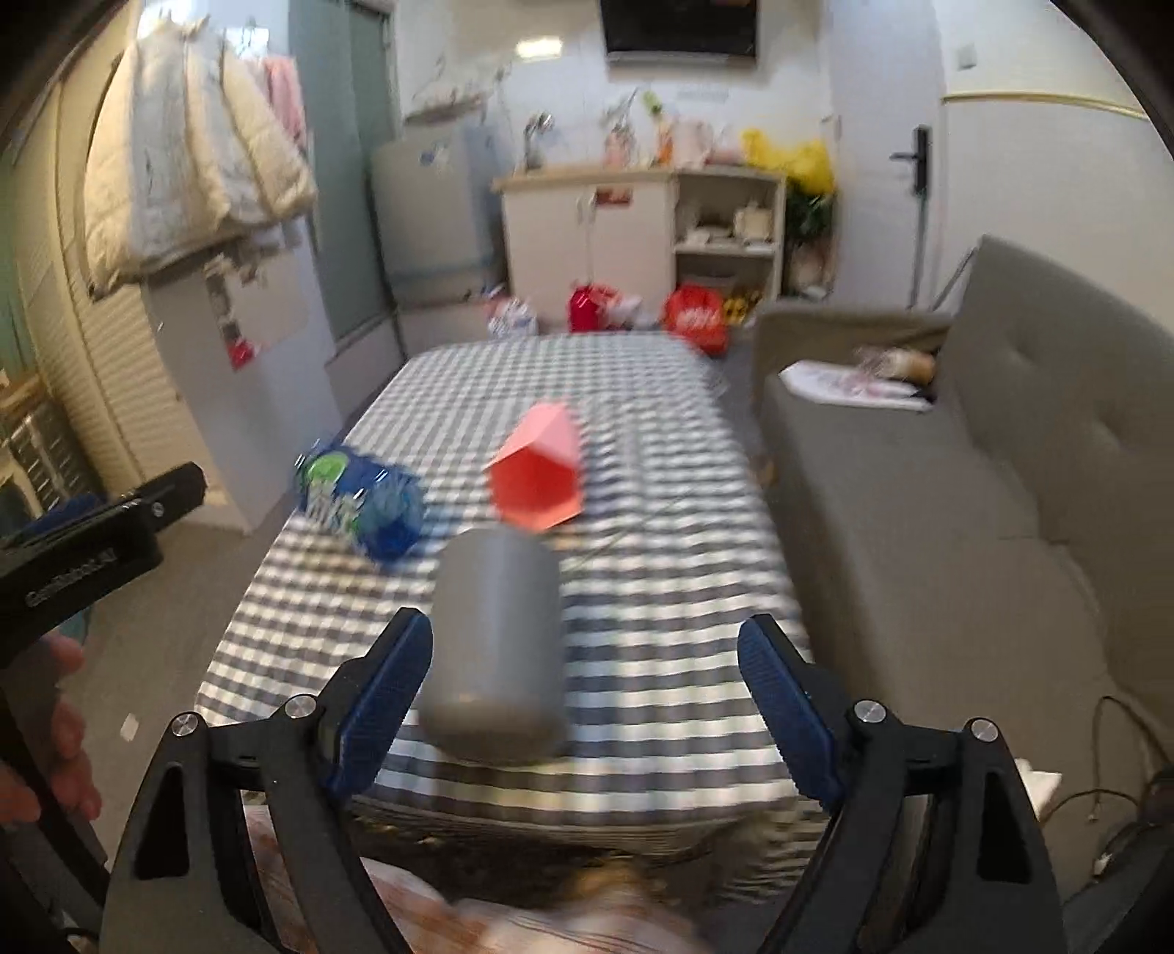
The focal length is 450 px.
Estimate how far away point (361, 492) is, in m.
0.27
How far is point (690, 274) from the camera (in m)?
1.87
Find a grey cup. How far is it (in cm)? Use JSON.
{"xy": [495, 638], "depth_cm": 17.6}
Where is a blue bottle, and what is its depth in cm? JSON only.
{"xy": [360, 503], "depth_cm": 26.4}
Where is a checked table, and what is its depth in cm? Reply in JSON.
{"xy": [660, 660], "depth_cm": 23.2}
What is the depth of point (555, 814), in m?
0.17
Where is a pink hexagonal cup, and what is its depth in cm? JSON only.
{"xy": [543, 478], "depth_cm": 29.9}
